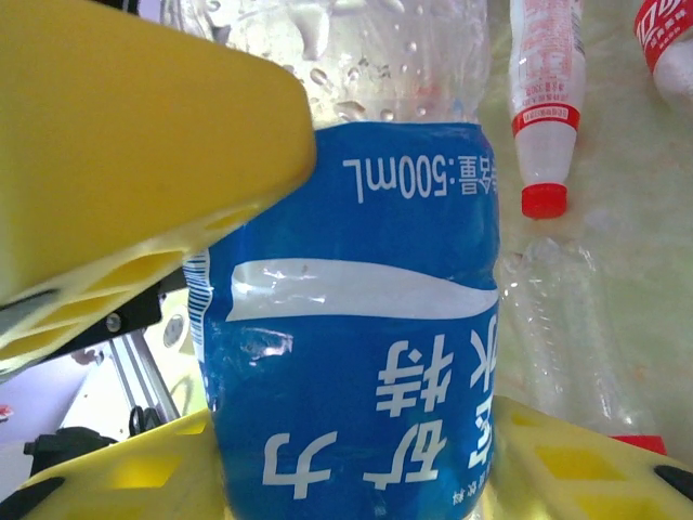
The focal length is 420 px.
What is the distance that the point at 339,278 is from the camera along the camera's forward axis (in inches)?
2.47

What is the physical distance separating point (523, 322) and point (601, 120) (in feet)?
0.54

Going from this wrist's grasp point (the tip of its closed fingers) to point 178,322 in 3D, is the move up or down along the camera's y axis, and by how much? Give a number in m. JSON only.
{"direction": "down", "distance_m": 0.041}

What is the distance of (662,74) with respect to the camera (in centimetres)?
26.3

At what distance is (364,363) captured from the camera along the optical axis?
0.207 ft

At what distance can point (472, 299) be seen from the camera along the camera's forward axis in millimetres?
67

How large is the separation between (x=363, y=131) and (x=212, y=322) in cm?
3.8

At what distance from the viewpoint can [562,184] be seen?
297 millimetres

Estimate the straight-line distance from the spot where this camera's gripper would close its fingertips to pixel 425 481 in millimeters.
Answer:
27

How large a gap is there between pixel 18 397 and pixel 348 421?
2.681 ft

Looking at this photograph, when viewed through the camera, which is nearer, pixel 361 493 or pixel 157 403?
pixel 361 493

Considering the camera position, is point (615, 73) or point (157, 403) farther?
point (157, 403)

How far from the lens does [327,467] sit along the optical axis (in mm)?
65

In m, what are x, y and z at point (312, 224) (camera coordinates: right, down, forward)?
(-0.005, -0.005, 0.062)

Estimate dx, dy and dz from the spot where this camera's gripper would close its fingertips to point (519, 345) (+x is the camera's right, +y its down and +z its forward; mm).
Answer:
(118, 23, 203)

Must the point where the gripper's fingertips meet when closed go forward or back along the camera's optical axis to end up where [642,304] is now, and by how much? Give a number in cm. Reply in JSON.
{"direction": "forward", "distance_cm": 16.6}

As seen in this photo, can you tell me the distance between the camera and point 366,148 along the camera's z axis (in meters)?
0.06

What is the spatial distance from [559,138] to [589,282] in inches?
4.06

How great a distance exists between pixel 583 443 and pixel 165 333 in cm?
54.5

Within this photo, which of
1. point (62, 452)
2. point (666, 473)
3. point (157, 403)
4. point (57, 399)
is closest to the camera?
point (666, 473)

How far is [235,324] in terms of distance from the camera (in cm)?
6.5

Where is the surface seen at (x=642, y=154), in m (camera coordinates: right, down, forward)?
(0.204, -0.074, 0.290)

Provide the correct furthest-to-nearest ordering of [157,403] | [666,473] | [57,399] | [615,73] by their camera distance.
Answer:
[57,399]
[157,403]
[615,73]
[666,473]

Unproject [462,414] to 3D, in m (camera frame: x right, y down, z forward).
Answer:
(0.018, 0.025, 0.068)

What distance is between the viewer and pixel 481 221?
0.222ft

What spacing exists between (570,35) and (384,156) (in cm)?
32.6

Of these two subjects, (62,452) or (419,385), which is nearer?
(419,385)
